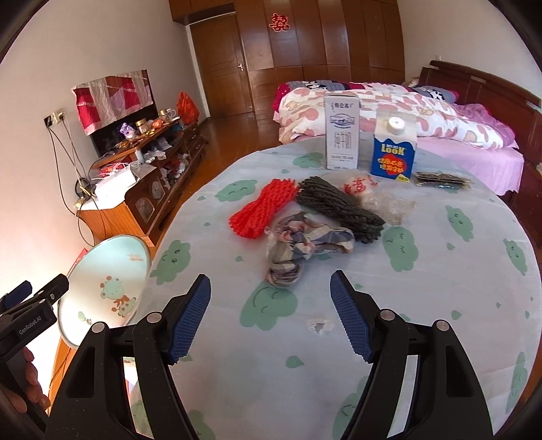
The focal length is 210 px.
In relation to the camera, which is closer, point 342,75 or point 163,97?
point 163,97

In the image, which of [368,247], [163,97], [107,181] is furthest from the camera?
[163,97]

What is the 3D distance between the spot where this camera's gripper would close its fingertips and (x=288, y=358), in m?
0.075

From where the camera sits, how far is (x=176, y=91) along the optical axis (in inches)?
94.45

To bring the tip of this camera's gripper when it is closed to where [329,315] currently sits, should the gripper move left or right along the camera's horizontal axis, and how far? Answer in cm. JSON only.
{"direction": "right", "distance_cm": 5.3}

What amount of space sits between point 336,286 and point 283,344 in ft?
0.287

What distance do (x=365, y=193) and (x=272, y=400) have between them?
0.231 m

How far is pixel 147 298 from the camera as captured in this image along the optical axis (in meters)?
0.192

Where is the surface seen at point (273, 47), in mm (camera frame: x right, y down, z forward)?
(88, -2638, 2347)

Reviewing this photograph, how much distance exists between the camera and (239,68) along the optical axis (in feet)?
9.831

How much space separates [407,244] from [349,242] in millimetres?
83

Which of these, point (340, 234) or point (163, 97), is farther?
point (163, 97)

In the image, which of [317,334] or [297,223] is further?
[297,223]

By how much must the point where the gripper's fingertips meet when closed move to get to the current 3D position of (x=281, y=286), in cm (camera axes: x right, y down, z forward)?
(1.1, 2.2, 5.4)

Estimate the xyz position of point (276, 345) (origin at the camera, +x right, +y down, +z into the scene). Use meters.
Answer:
(0.007, 0.101, 0.151)

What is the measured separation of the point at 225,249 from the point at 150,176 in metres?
1.219

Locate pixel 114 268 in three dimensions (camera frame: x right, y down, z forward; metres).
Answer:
(-0.307, 0.093, 0.330)

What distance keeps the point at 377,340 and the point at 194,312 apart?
0.078 m

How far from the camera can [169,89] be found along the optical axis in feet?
7.207

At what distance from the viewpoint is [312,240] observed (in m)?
0.198

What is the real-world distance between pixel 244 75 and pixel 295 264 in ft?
13.025

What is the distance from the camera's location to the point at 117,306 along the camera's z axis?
1.119 ft

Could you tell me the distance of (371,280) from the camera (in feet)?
0.594

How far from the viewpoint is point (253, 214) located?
0.783 ft

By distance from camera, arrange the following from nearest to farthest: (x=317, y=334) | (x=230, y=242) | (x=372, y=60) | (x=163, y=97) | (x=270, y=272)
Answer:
(x=317, y=334)
(x=270, y=272)
(x=230, y=242)
(x=163, y=97)
(x=372, y=60)

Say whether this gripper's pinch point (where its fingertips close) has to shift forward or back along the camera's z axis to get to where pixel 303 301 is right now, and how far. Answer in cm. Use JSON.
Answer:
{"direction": "forward", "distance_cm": 5.1}

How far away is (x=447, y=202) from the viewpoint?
23.3cm
